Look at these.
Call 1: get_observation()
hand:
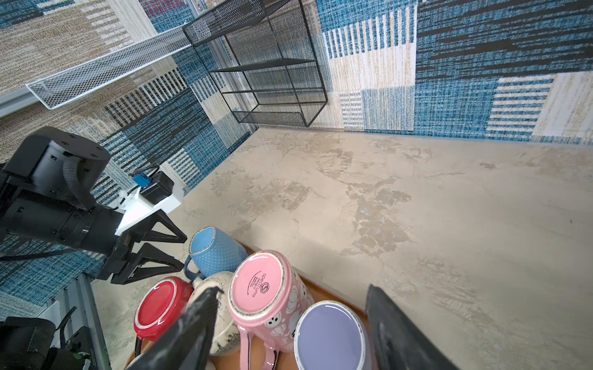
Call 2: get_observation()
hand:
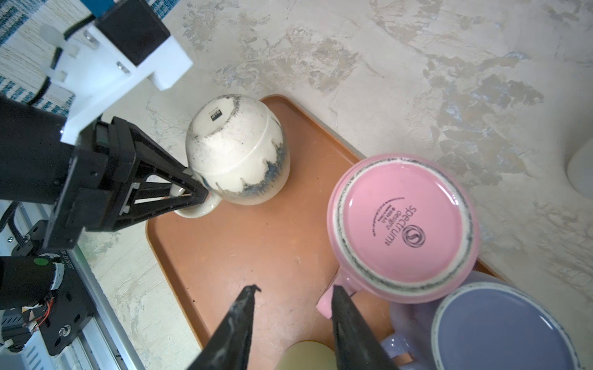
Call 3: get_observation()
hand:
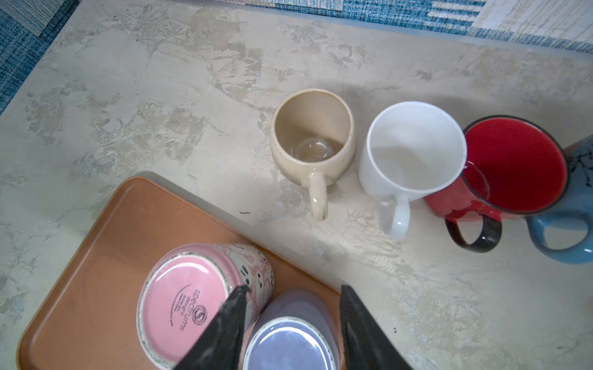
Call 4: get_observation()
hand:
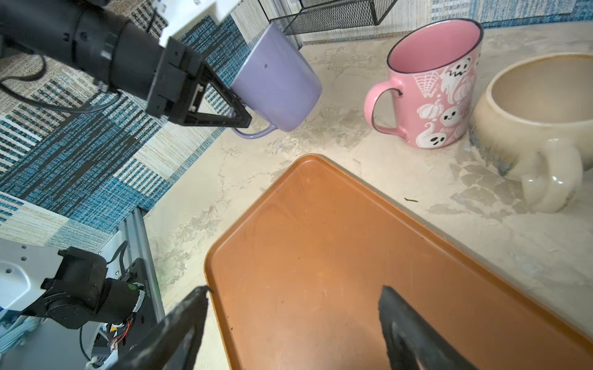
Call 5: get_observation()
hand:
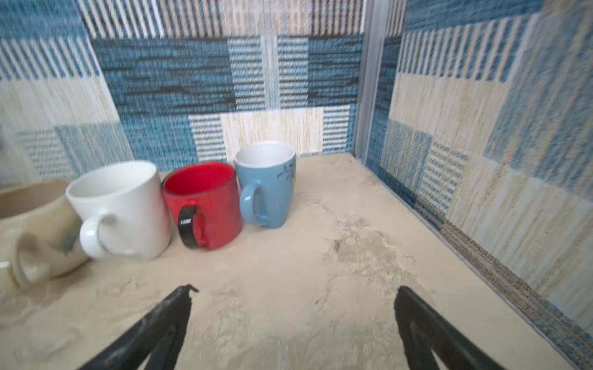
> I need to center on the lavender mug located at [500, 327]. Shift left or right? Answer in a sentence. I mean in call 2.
To center on the lavender mug located at [500, 327], the arm must translate right.
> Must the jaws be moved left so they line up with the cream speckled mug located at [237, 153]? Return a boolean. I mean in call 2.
True
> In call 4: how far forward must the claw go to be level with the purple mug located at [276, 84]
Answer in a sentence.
Counting only the direction the gripper points, the purple mug located at [276, 84] is ahead of the jaw tips by 18.6 centimeters.
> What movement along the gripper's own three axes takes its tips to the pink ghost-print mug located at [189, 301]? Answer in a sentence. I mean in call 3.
For the jaws to reach the pink ghost-print mug located at [189, 301], they need to travel 7.7 centimeters to the left, 5.9 centimeters down and 4.2 centimeters forward.
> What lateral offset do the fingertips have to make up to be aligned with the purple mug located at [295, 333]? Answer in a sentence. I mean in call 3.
The horizontal offset in the image from the tool tip to the purple mug located at [295, 333] is 0.4 centimeters to the right.
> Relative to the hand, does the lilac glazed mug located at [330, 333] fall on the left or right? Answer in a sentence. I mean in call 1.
To bring the tool in line with the lilac glazed mug located at [330, 333], nudge it right.
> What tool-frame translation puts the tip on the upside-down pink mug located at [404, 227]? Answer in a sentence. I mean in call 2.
Relative to the gripper's fingertips, the upside-down pink mug located at [404, 227] is positioned 6.8 centimeters to the right, 0.8 centimeters up and 3.8 centimeters forward.
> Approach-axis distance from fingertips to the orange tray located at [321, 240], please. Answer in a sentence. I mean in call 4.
Projected onto the approach axis, the distance from the fingertips to the orange tray located at [321, 240] comes to 16.4 centimeters.
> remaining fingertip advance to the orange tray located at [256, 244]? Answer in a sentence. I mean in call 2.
The remaining forward travel before the fingers are even with the orange tray located at [256, 244] is 13.7 centimeters.
